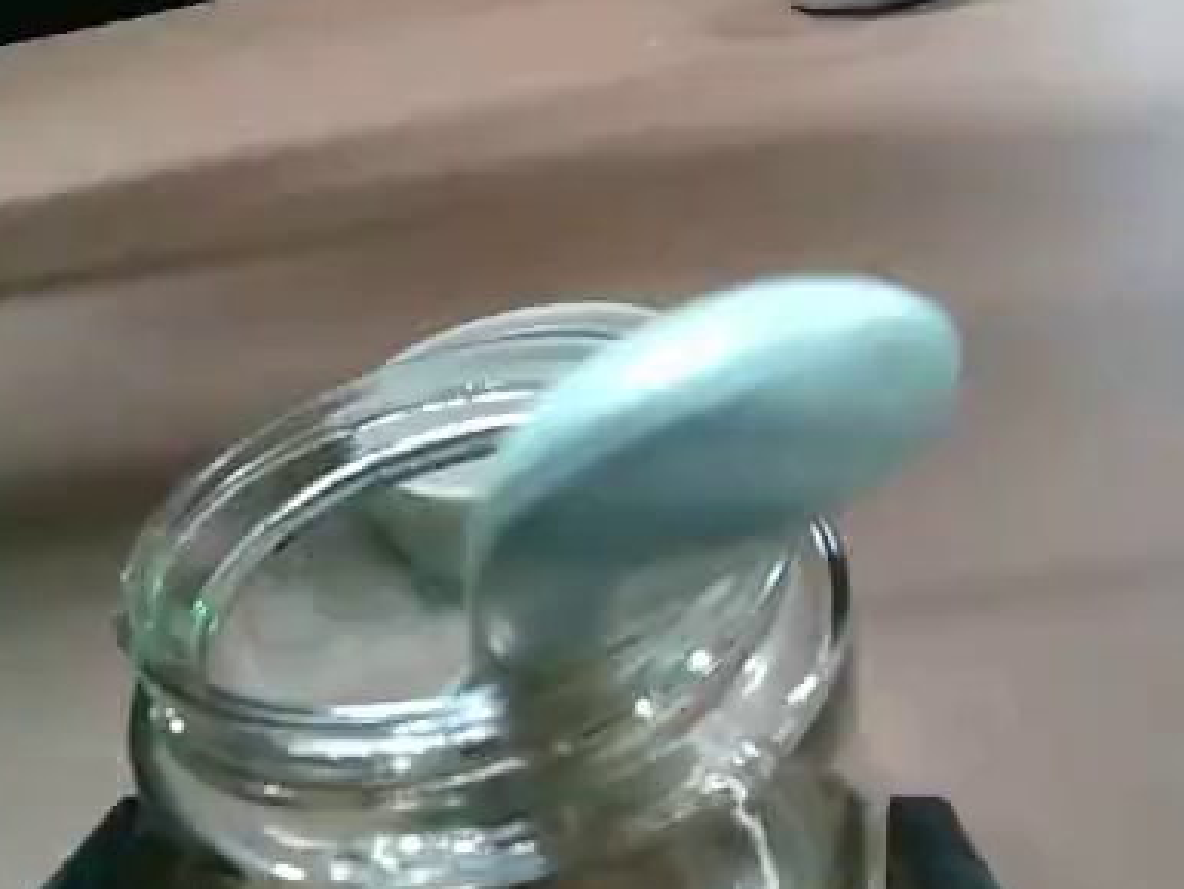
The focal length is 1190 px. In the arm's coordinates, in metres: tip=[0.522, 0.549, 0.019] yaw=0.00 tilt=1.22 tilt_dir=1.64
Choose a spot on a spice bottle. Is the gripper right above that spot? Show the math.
Spice bottle: pixel (492, 866)
Spot straight below the gripper: (546, 810)
Error right in the picture ~ 0.000 m
Error up in the picture ~ -0.028 m
Picture right, in the arm's axes = (cos(yaw), sin(yaw)) = (cos(0.00), sin(0.00)) = (1.000, 0.000)
Picture up, in the arm's axes = (-sin(yaw), cos(yaw)) = (0.000, 1.000)
Move = error right * picture right + error up * picture up = 0.000 * (1.000, 0.000) + (-0.028) * (0.000, 1.000) = (0.000, -0.028) m
New position = tip + move = (0.522, 0.549) + (0.000, -0.028) = (0.522, 0.521) m
Length of the move = sqrt(0.000**2 + (-0.028)**2) = 0.028 m
Lined up (within 0.02 m)? 0.028 >= 0.02, so no
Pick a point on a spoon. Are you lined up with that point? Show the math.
Spoon: pixel (703, 421)
Spot straight below the gripper: (546, 810)
Error right in the picture ~ 0.029 m
Error up in the picture ~ -0.005 m, after correcting for the viewing angle (in raw pixels, the point is above the landing spot)
Picture right, in the arm's axes = (cos(yaw), sin(yaw)) = (cos(0.00), sin(0.00)) = (1.000, 0.000)
Picture up, in the arm's axes = (-sin(yaw), cos(yaw)) = (0.000, 1.000)
Move = error right * picture right + error up * picture up = 0.029 * (1.000, 0.000) + (-0.005) * (0.000, 1.000) = (0.029, -0.005) m
New position = tip + move = (0.522, 0.549) + (0.029, -0.005) = (0.551, 0.544) m
Length of the move = sqrt(0.029**2 + (-0.005)**2) = 0.029 m
Lined up (within 0.02 m)? 0.029 >= 0.02, so no
